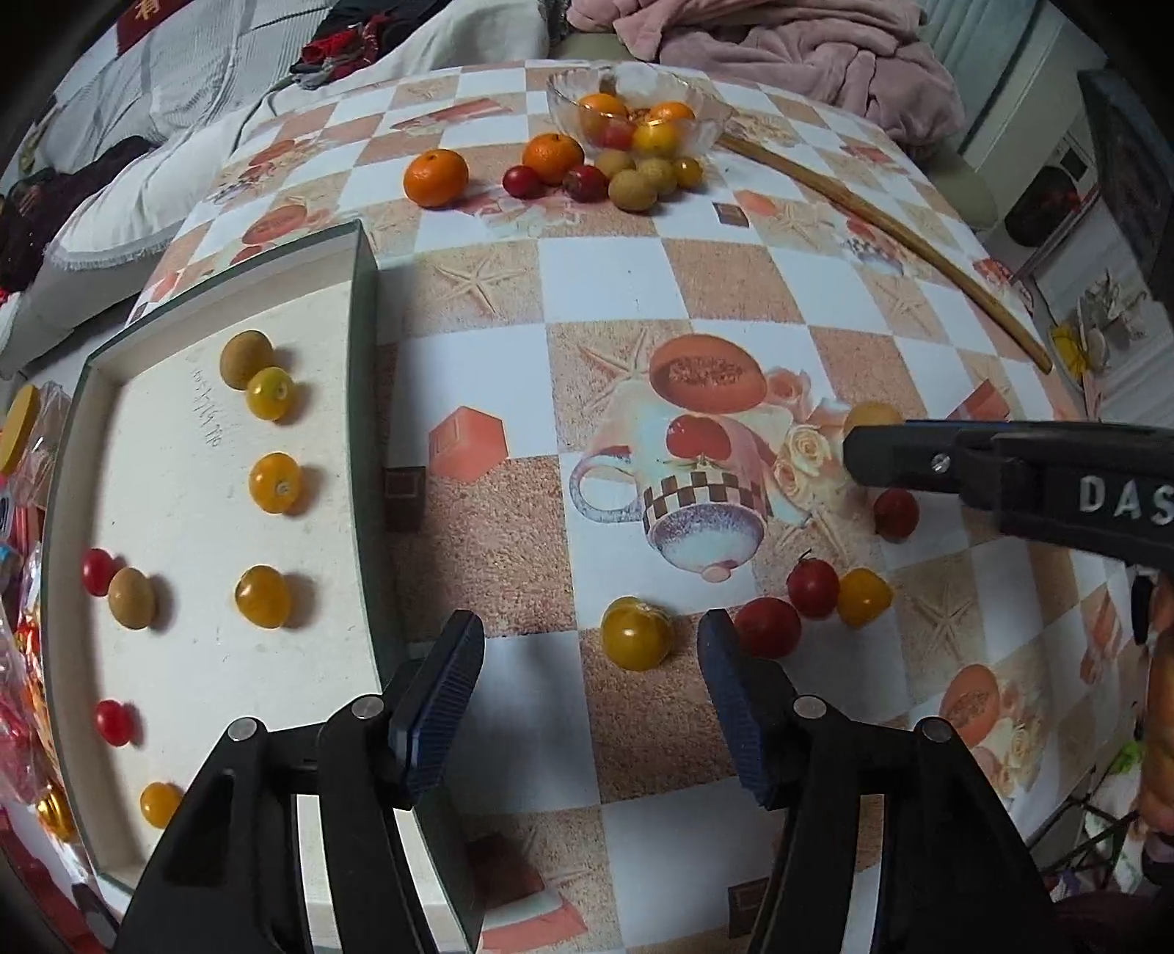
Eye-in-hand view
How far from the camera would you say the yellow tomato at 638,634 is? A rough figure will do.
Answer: 13 centimeters.
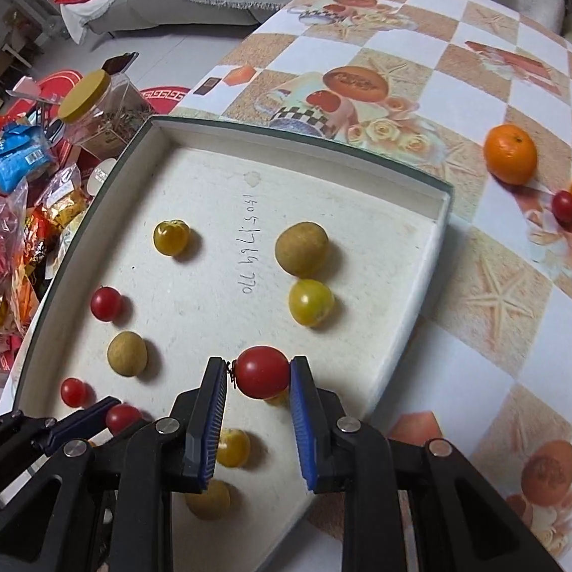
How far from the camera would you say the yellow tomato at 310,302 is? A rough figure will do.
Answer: 14 centimeters.
